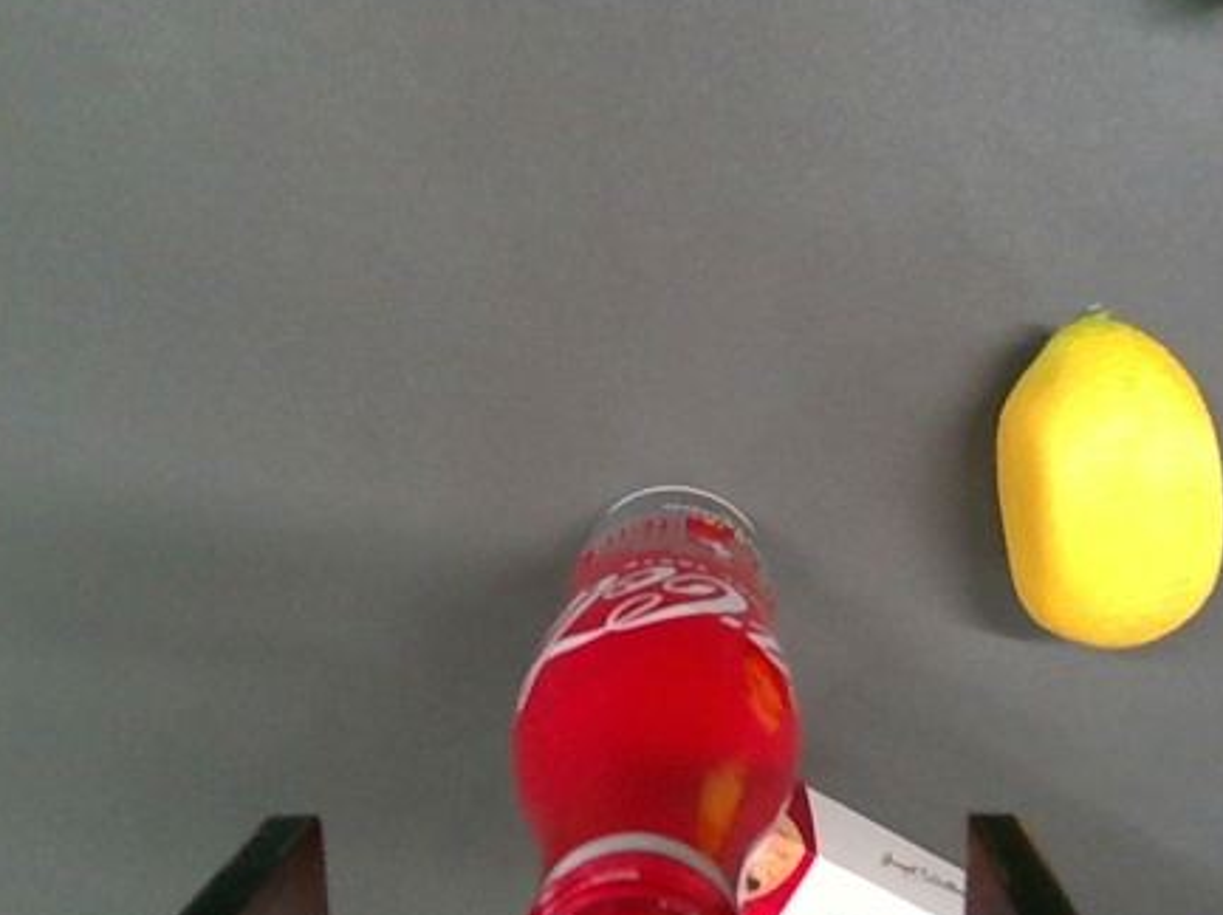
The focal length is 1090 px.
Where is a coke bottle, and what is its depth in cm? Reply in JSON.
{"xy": [645, 854], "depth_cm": 13.8}
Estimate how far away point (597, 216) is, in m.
0.286
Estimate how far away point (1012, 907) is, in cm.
11.3
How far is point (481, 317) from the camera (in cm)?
29.0
